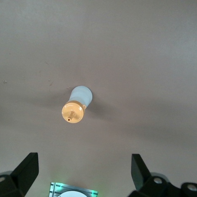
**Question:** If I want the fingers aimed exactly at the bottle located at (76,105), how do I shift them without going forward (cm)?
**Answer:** 3.5 cm to the left / 2.0 cm up

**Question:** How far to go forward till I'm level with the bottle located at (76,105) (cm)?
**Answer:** 21.3 cm

